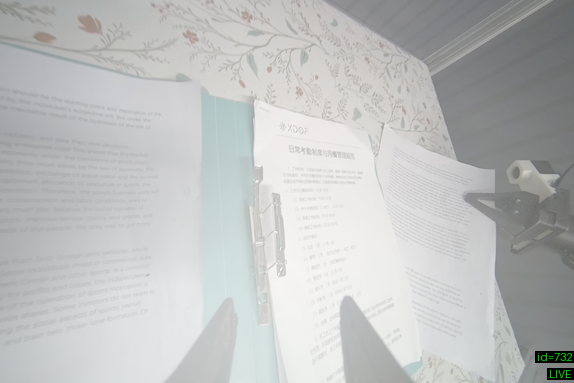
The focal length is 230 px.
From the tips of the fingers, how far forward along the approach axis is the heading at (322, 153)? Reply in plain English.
To be level with the heading at (322, 153), the gripper must still advance 21.5 cm.

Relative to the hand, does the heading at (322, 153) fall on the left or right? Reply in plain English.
Horizontally, the heading at (322, 153) is offset from the gripper to the right.

